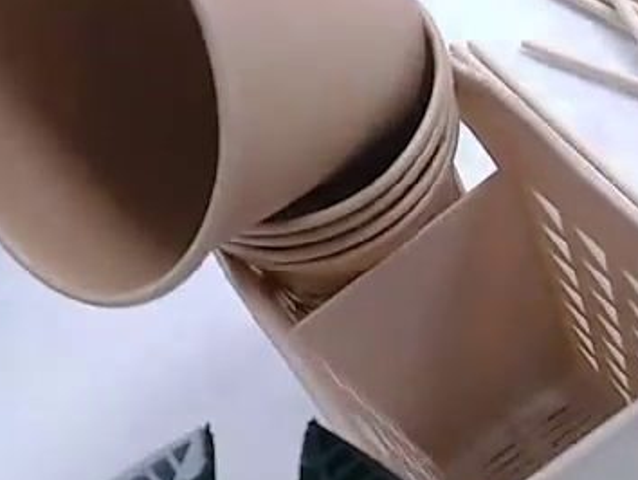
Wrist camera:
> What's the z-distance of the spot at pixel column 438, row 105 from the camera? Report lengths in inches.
It's roughly 6.8 in from the lens.
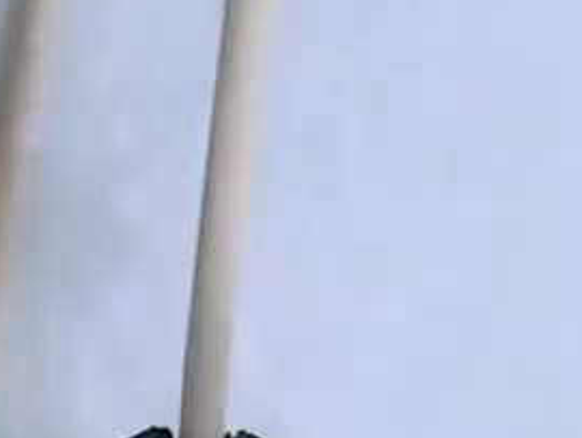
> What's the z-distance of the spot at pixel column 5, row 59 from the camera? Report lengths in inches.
It's roughly 6.7 in from the lens.
